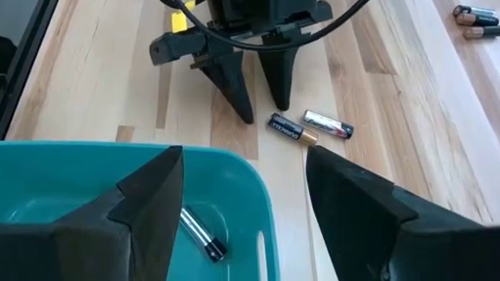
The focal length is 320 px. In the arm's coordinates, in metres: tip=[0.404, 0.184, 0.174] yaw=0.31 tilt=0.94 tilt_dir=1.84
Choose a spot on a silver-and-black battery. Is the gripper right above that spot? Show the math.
Silver-and-black battery: at (207, 242)
Where the gripper would land: (215, 244)
Gap right in the image ≈ -0.006 m
Gap up in the image ≈ 0.001 m
Image right, in the arm's axes = (cos(yaw), sin(yaw)) = (cos(0.31), sin(0.31)) = (0.952, 0.305)
Image up, in the arm's axes = (-sin(yaw), cos(yaw)) = (-0.305, 0.952)
Move = gap right × image right + gap up × image up = -0.006 × (0.952, 0.305) + 0.001 × (-0.305, 0.952) = (-0.006, -0.001) m
New position = tip + move = (0.404, 0.184) + (-0.006, -0.001) = (0.398, 0.183) m
Distance to move = √((-0.006)² + (-0.001)²) = 0.006 m
Lined up (within 0.02 m)? 0.006 < 0.02, so yes
